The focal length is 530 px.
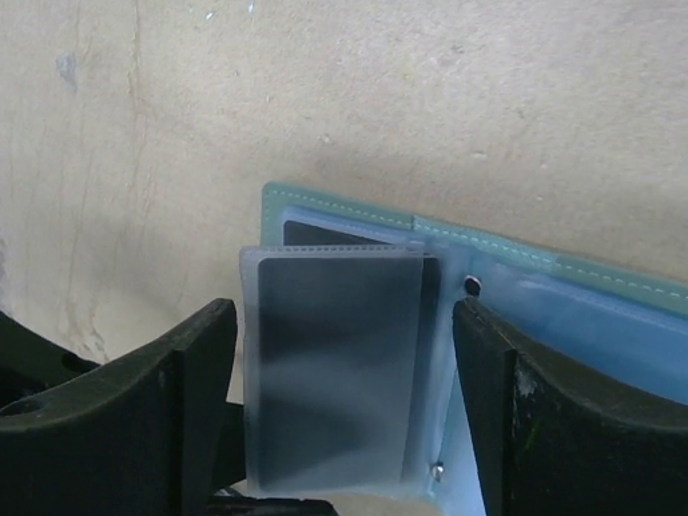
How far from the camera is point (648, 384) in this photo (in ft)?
0.42

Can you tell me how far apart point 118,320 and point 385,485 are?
6.78 inches

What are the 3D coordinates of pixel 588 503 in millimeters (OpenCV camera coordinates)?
(32, 32, 68)

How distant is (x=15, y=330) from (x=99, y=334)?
5.94 inches

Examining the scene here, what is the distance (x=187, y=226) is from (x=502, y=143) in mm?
138

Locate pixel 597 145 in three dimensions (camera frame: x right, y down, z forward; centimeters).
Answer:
(6.2, -2.8, 12.7)

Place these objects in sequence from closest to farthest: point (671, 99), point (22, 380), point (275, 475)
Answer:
1. point (671, 99)
2. point (22, 380)
3. point (275, 475)

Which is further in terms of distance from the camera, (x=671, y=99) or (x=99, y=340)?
(x=99, y=340)

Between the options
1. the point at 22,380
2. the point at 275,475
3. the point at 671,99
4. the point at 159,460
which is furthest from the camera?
the point at 275,475

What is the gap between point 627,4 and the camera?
0.379 ft

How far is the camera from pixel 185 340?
109 mm

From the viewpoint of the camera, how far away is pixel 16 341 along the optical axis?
0.15 meters

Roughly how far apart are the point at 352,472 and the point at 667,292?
110 mm

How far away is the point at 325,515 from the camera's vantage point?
146mm

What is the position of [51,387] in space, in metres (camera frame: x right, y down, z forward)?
(-0.082, 0.036, 0.146)

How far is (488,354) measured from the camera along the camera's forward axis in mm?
117

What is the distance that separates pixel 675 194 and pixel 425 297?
0.07 meters

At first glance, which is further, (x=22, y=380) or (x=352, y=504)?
(x=352, y=504)

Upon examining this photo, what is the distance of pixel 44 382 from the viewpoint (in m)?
0.14

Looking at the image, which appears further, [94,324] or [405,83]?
[94,324]

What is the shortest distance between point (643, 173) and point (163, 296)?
20.4 cm

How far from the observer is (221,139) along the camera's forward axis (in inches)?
7.79

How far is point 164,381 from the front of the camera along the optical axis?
0.09 metres
